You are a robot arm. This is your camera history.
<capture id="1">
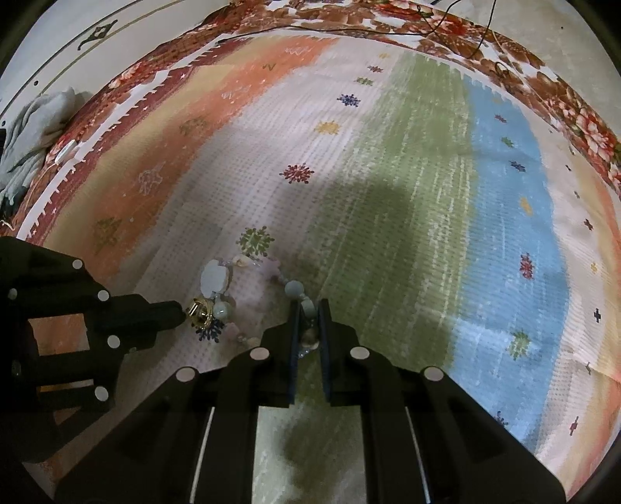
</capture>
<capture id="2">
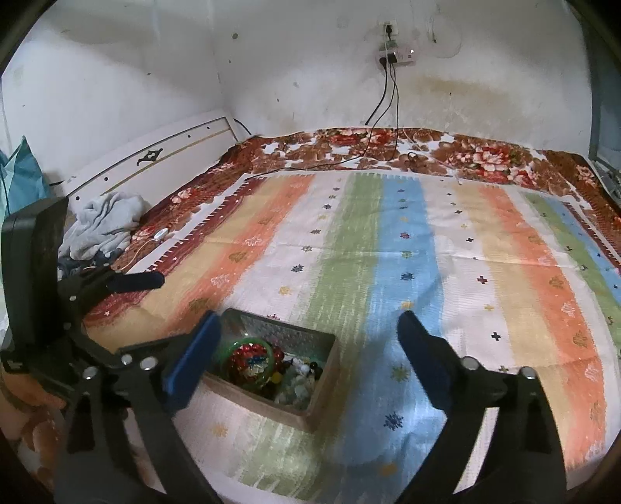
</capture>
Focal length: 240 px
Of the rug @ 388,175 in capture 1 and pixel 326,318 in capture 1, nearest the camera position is pixel 326,318 in capture 1.
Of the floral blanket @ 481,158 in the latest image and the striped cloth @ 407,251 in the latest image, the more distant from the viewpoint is the floral blanket.
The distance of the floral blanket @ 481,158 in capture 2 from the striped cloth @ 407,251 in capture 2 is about 70.5 centimeters.
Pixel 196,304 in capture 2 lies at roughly 36.9 centimeters from the camera.
